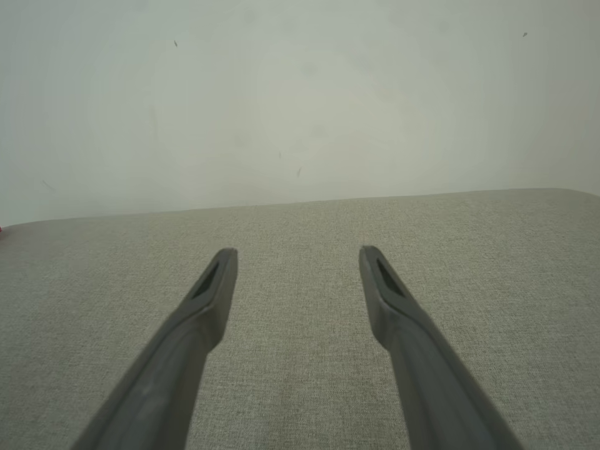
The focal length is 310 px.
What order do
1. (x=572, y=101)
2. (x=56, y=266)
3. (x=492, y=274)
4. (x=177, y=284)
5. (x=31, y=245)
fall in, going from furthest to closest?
(x=572, y=101)
(x=31, y=245)
(x=56, y=266)
(x=177, y=284)
(x=492, y=274)

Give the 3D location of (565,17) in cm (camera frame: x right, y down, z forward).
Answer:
(38.6, -30.2, 41.1)

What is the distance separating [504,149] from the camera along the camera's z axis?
1.665ft

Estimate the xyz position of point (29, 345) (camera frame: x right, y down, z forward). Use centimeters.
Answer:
(-22.0, 9.8, 24.6)

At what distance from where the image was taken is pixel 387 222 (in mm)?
351

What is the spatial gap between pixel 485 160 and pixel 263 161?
394 mm

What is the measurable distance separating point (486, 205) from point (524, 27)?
29.0cm

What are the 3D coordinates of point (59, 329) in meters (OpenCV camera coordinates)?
(-0.202, 0.088, 0.257)

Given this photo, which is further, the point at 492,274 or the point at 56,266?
the point at 56,266

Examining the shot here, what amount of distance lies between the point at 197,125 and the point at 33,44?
0.320 meters

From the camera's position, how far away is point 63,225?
472 mm

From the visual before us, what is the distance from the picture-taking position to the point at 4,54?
53.9 cm

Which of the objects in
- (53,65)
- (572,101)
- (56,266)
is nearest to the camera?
(56,266)

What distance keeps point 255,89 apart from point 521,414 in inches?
20.71

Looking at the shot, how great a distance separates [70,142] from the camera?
602 millimetres

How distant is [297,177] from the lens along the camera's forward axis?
0.579m

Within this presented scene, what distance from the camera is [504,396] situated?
17.0 centimetres

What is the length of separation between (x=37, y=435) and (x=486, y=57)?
0.650 metres

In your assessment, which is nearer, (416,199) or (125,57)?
(416,199)

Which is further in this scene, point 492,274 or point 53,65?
point 53,65

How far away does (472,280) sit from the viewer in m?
0.249

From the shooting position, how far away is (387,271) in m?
0.096

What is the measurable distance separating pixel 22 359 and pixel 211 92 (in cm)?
44.7
